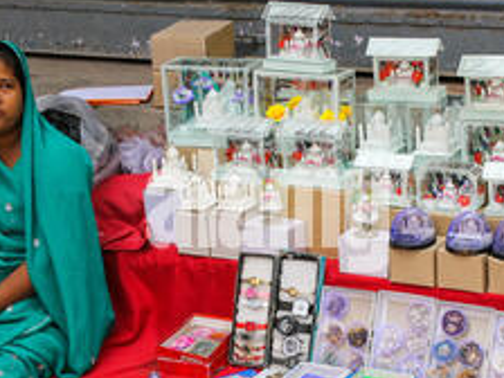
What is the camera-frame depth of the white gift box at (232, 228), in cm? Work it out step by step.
Edge pixels: (238, 204), (228, 258)
True size parallel to the image plane ≈ 21.2 cm
Size in the image = √((238 - 228)² + (258 - 204)²) = 55 px
Focal length ≈ 1230 px
Depth = focal length · true size / size in the image = 1230 · 21.2 / 55 = 474.1 cm
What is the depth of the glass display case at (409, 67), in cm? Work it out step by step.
Edge pixels: (367, 93), (445, 93)
True size parallel to the image plane ≈ 31.2 cm
Size in the image = 445 - 367 = 78 px
Depth = focal length · true size / size in the image = 1230 · 31.2 / 78 = 492.0 cm
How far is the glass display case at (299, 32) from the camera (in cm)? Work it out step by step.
Edge pixels: (261, 17), (334, 17)
True size parallel to the image plane ≈ 29.8 cm
Size in the image = 334 - 261 = 73 px
Depth = focal length · true size / size in the image = 1230 · 29.8 / 73 = 502.1 cm
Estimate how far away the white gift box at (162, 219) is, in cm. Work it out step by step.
Edge pixels: (160, 186), (160, 245)
True size parallel to the image plane ≈ 23.9 cm
Size in the image = 245 - 186 = 59 px
Depth = focal length · true size / size in the image = 1230 · 23.9 / 59 = 498.3 cm
